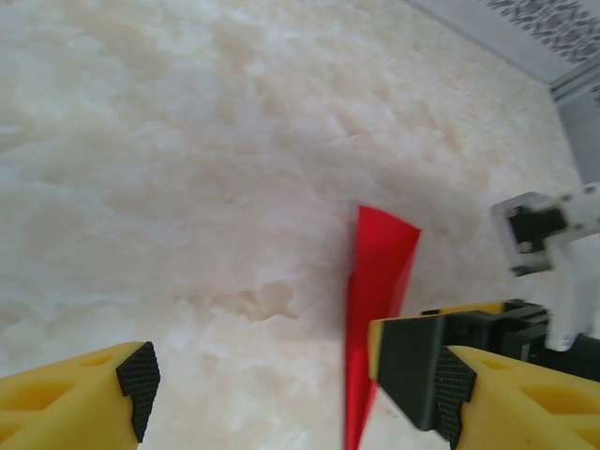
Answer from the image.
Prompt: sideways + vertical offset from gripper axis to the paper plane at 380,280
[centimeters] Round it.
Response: Aligning the claw with the paper plane at 380,280 in gripper coordinates takes 7cm to the right and 10cm down.

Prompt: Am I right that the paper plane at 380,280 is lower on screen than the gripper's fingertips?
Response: No.

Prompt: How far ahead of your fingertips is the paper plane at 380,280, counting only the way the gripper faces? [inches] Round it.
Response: 7in forward.

